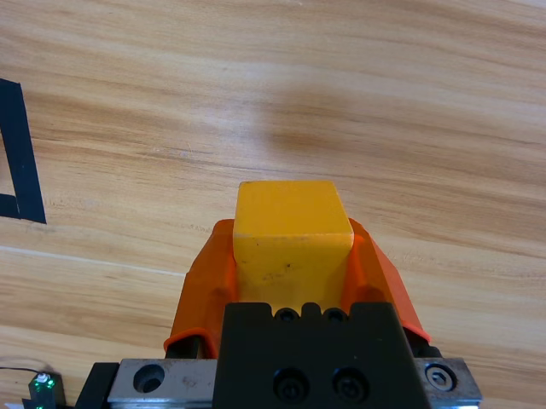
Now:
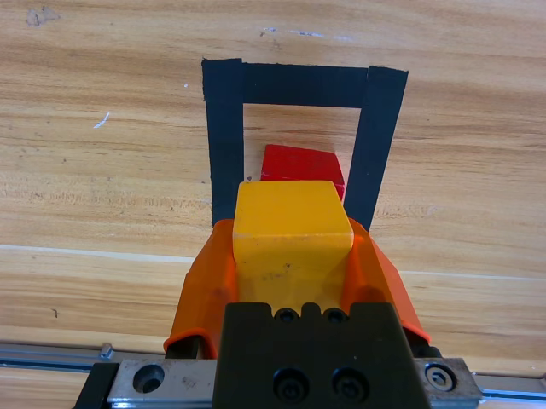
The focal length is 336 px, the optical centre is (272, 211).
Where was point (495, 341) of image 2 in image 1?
hidden
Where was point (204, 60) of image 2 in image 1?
out of view
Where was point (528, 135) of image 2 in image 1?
[135, 145]
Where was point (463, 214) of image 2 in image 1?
[116, 210]
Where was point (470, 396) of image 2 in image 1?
on the gripper
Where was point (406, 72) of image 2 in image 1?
[18, 84]
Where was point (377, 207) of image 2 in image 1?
[43, 197]
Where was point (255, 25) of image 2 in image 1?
out of view
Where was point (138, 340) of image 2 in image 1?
out of view
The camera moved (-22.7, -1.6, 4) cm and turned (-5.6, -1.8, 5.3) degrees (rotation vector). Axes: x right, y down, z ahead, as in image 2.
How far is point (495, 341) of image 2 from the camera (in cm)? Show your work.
In image 1: hidden, so can't triangulate
Depth by eye: about 27.0 cm
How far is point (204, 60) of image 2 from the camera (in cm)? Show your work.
In image 1: out of view, so can't triangulate
Depth by eye: about 16.6 cm
